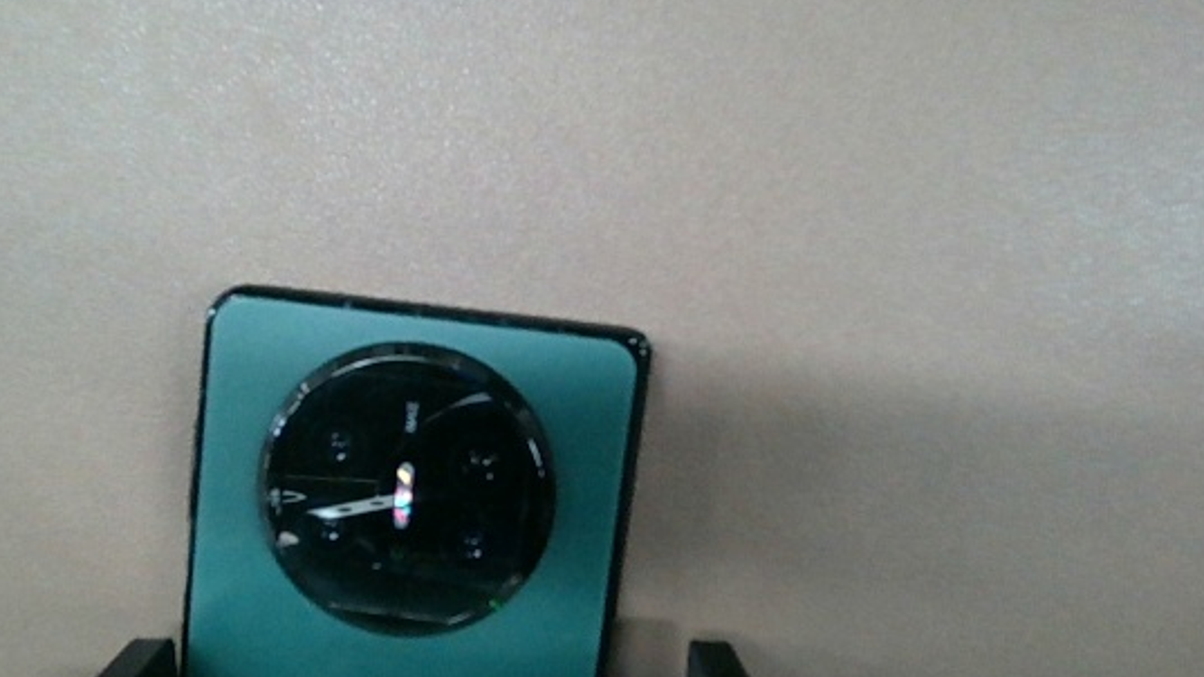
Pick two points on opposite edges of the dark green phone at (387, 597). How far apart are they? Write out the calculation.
Real span ≈ 6.8 cm
Opposite edges: (190, 581), (610, 617)
Span in pixels = √((610 - 190)² + (617 - 581)²) = 422 px
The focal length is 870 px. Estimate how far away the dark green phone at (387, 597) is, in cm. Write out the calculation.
Depth = focal length · real span / span in pixels = 870 · 6.8 / 422 = 14.0 cm
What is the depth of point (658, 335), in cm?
14.6
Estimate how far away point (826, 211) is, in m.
0.14
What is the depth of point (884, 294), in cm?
14.4
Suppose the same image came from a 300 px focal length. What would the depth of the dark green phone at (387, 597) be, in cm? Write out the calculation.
Depth = focal length · real span / span in pixels = 300 · 6.8 / 422 = 4.8 cm
